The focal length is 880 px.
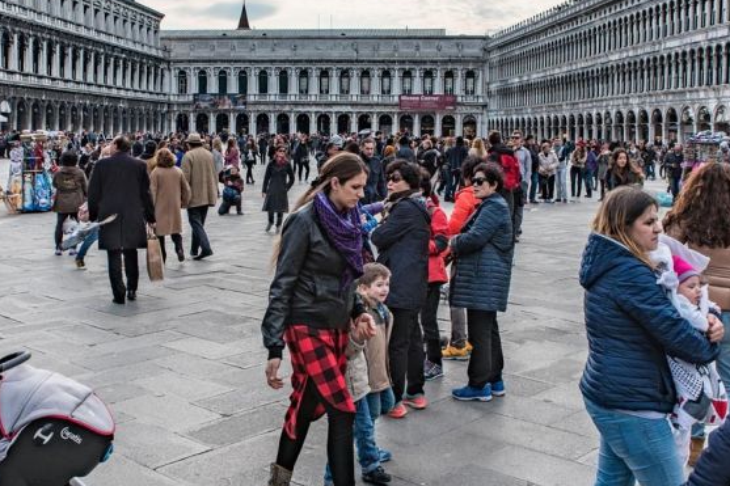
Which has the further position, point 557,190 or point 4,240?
point 557,190

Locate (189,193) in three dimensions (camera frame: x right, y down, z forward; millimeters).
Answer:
(-2167, -616, 10718)

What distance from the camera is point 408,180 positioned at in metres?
5.40

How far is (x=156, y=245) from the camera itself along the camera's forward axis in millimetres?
9685

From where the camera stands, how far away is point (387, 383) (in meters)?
4.60

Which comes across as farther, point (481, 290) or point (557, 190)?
point (557, 190)

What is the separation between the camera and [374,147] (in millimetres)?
12259

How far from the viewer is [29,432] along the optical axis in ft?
9.86

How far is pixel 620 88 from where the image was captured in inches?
2511

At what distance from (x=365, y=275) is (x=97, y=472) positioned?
67.5 inches

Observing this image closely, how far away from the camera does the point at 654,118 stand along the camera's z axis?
5819 centimetres

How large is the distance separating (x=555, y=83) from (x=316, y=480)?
75.4m

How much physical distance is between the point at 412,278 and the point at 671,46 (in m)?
55.6

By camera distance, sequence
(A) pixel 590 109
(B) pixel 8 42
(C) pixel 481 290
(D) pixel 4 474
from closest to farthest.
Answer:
(D) pixel 4 474 → (C) pixel 481 290 → (B) pixel 8 42 → (A) pixel 590 109

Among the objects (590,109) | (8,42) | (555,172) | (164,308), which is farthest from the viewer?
(590,109)

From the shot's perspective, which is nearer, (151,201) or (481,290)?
(481,290)

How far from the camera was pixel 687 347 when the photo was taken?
3014mm

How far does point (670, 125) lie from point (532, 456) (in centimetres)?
5529

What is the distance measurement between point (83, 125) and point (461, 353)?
58099mm

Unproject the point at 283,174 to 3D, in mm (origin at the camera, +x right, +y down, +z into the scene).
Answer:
(-1346, -1131, 14405)

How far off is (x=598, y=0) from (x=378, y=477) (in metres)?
67.8

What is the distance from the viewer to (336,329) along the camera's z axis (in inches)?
153

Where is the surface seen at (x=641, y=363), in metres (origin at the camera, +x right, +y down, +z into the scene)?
(0.96, 0.41, 3.10)
